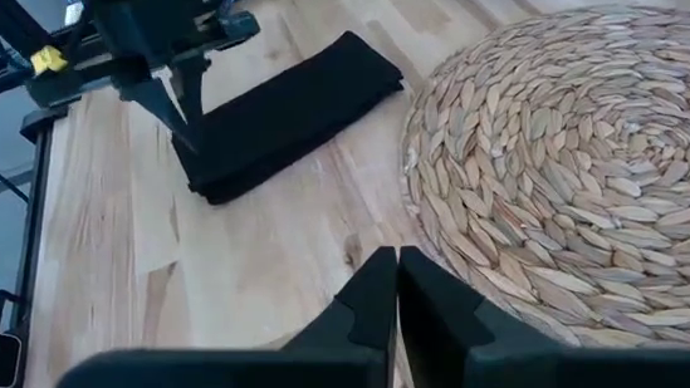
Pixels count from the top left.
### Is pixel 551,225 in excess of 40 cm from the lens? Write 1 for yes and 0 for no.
0

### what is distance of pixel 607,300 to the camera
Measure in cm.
25.6 cm

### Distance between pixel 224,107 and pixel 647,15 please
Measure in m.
0.451 m

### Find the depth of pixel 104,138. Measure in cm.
47.8 cm

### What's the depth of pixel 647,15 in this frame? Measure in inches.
15.8 in

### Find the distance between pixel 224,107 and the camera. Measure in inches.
17.7 in

